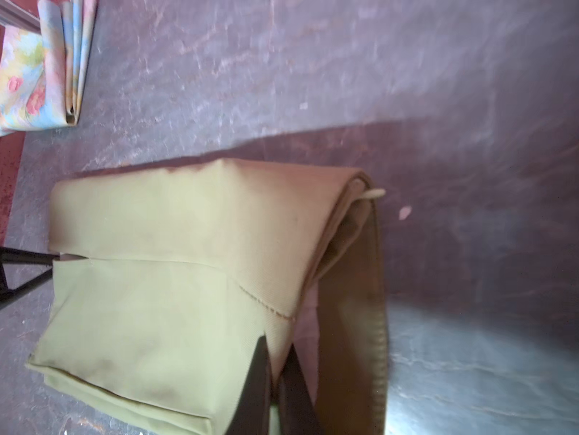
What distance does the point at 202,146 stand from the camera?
0.22 m

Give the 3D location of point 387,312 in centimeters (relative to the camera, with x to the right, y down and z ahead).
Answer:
(5.5, 5.0, 14.5)

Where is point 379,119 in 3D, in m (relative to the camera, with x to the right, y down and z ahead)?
(0.056, -0.058, 0.158)

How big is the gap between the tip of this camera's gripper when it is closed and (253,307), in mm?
16

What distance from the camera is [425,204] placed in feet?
0.47

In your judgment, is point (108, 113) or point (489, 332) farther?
point (108, 113)

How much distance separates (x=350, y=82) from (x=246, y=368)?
0.17 m

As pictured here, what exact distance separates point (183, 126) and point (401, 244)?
0.22 metres

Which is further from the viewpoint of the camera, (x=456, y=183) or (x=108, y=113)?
(x=108, y=113)

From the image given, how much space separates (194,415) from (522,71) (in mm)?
277

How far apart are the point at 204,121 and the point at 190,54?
7.9cm

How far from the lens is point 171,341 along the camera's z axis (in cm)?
18.4

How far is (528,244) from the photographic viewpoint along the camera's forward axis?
12.4cm

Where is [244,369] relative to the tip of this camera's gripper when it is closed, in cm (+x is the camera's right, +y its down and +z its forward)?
(-1.4, 2.3, 2.7)

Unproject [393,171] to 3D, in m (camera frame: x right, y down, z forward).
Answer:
(0.062, -0.026, 0.151)

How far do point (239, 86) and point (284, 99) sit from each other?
0.05m

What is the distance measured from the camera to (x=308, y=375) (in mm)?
148

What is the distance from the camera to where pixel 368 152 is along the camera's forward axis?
0.519ft

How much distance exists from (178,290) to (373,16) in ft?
0.76

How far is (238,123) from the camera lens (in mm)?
205

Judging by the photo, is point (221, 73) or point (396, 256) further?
point (221, 73)

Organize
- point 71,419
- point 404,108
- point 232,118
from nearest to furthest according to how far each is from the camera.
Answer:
point 404,108 → point 232,118 → point 71,419

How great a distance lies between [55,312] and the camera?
0.916 feet

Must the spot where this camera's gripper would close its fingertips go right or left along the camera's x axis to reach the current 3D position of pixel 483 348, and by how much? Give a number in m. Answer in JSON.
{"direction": "right", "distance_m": 0.102}

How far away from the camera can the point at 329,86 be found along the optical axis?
17.4 centimetres

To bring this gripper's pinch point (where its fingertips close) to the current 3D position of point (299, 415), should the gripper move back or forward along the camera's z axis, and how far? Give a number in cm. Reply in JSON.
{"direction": "back", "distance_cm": 3.4}

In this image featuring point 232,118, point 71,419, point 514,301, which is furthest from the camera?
point 71,419
